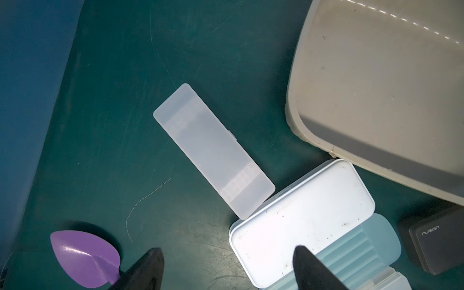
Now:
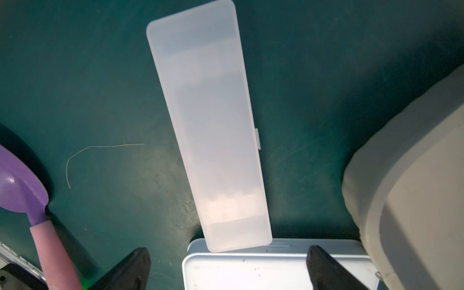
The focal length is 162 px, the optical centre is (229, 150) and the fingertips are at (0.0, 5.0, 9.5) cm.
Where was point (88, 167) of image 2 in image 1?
[141, 217]
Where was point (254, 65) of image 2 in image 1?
[211, 103]
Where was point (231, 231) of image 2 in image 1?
[248, 198]
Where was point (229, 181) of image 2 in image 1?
[229, 165]
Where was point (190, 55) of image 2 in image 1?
[178, 115]
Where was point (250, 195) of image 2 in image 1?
[245, 167]
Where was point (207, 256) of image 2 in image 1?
[242, 225]
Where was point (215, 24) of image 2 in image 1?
[183, 96]
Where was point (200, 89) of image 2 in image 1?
[189, 128]
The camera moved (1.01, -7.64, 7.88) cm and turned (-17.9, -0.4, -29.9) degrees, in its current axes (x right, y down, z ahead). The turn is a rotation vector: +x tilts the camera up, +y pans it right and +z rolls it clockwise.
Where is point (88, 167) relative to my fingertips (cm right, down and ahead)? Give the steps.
Match in image 1: (141, 217)
Lens distortion: small, but non-square pixels can throw off triangulation
Estimated depth ≈ 17.5 cm
Right of the camera ≈ -15.3 cm
Down from the camera ≈ 1.6 cm
From the fingertips = (right, down, depth) - fingertips = (-15.3, 1.6, 17.5) - (0.0, 5.0, 9.5) = (-15.3, -3.4, 8.0) cm
If I closed now, would that point be between the fingertips? no
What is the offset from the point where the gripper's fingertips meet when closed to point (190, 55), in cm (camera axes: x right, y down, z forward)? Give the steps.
Match in image 1: (178, 115)
Lens distortion: small, but non-square pixels can throw off triangulation
Estimated depth ≈ 13.3 cm
Right of the camera ≈ -3.2 cm
Down from the camera ≈ -7.3 cm
From the fingertips = (right, down, depth) - fingertips = (-3.2, -7.3, 13.3) - (0.0, 5.0, 9.5) = (-3.2, -12.3, 3.8) cm
If I closed now, would that point be between the fingertips? no
